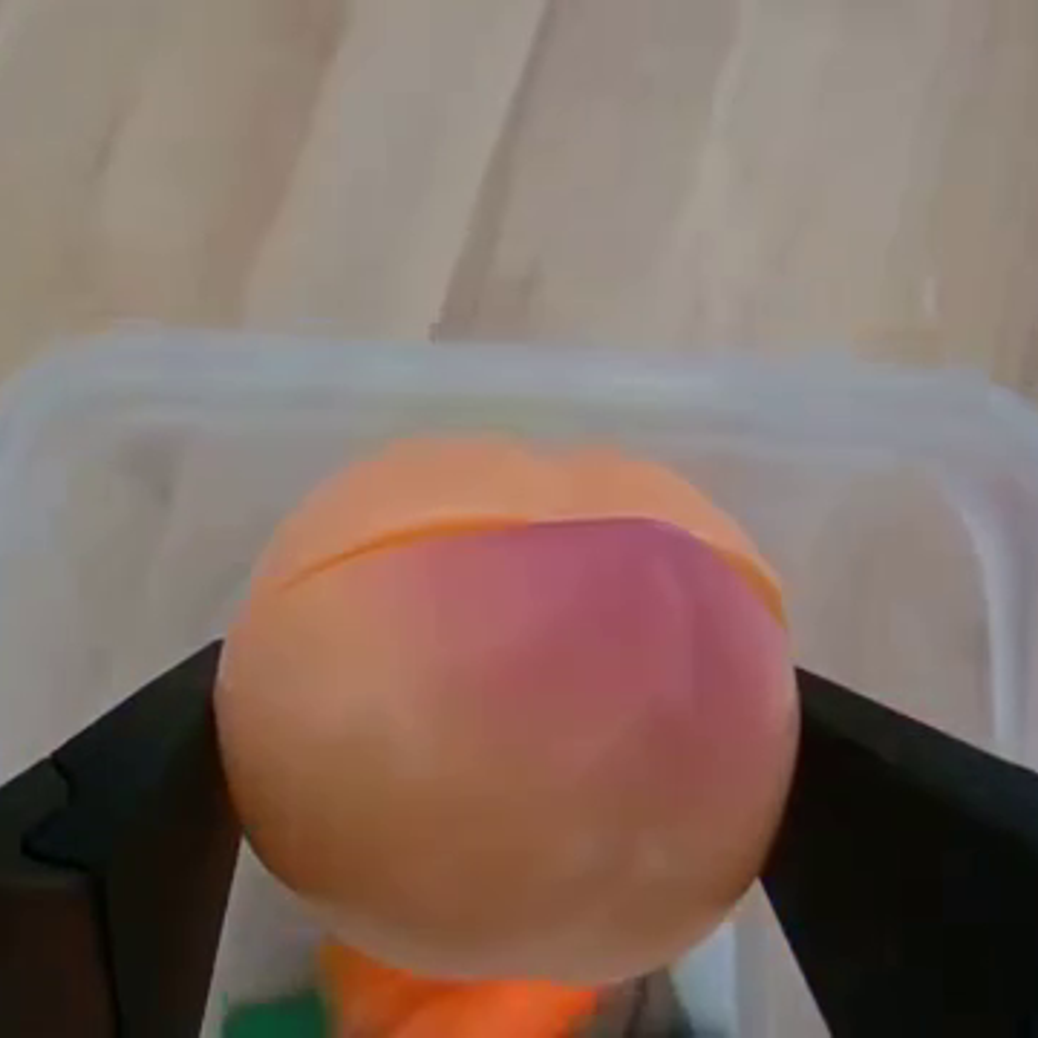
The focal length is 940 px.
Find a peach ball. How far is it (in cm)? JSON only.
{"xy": [511, 730], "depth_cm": 7.3}
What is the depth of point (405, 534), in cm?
7.8
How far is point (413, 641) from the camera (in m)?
0.074
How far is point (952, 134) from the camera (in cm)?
21.3
